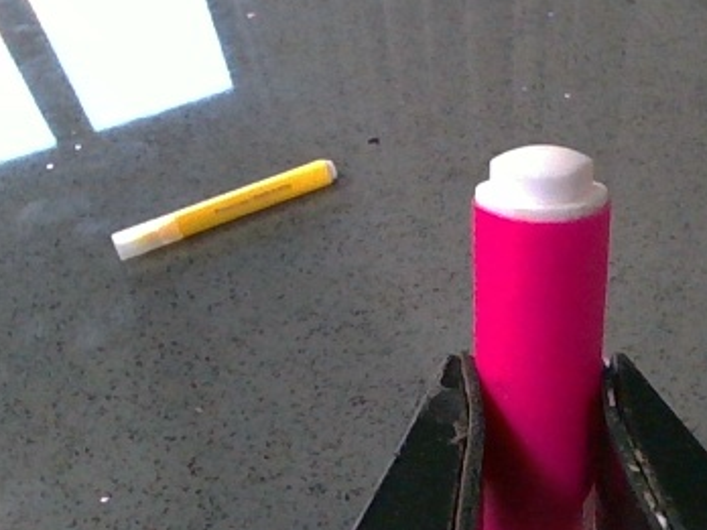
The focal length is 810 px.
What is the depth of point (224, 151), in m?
0.54
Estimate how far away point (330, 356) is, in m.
0.40
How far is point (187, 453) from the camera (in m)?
0.36
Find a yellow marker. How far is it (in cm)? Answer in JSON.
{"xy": [147, 236], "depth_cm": 46.0}
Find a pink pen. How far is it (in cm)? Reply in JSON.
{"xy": [539, 202], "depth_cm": 8.6}
